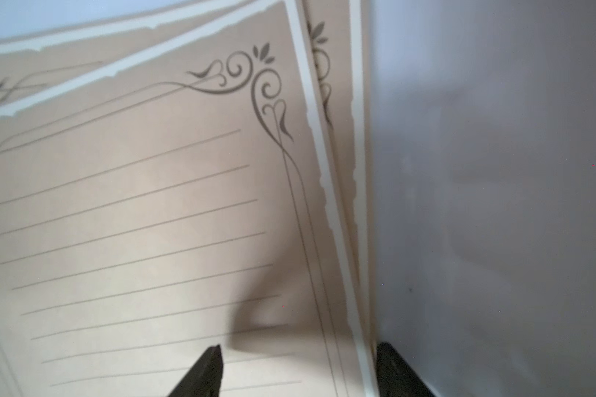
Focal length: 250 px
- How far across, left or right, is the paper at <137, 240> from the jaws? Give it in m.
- Left by 0.06m.
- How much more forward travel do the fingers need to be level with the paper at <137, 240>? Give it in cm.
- About 2cm.
